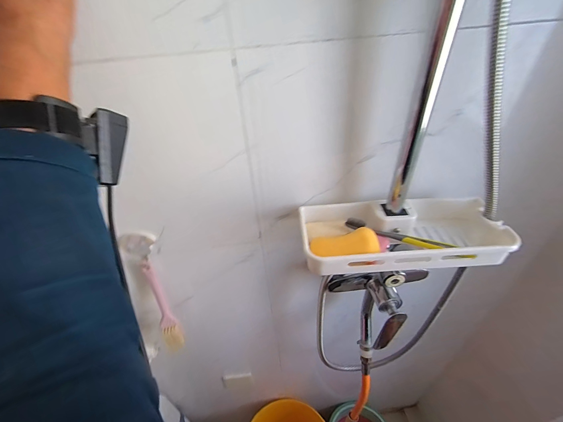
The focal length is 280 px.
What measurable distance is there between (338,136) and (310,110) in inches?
2.21

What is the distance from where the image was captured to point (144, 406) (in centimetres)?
19.0

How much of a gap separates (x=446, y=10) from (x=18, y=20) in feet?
1.13

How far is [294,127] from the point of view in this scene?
0.37 meters

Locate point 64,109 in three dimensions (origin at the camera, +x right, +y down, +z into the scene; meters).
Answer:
(-0.165, -0.077, 0.211)

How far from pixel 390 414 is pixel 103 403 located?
4.853ft

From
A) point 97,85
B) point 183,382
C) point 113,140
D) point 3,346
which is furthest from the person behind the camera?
point 183,382

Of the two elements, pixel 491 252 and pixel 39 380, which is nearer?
pixel 39 380

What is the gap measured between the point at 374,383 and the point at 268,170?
54.26 inches

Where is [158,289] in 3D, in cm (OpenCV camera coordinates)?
(-22.2, 14.2, 50.5)

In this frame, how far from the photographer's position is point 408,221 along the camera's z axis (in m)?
0.40

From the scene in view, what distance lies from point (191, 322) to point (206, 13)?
1038mm

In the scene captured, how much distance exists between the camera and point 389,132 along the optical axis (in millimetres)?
384

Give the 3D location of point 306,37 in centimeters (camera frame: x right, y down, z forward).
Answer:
(2.8, -18.8, 30.2)

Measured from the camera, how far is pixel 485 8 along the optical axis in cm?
27.5

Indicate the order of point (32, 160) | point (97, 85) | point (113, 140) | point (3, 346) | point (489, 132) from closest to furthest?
1. point (3, 346)
2. point (32, 160)
3. point (113, 140)
4. point (97, 85)
5. point (489, 132)

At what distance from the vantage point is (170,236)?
465mm

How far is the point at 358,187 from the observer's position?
1.417 feet

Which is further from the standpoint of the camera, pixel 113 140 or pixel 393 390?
pixel 393 390

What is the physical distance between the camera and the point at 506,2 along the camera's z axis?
262 mm

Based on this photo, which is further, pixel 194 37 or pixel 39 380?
pixel 194 37

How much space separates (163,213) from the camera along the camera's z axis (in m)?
0.44

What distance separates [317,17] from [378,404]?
1.58 metres
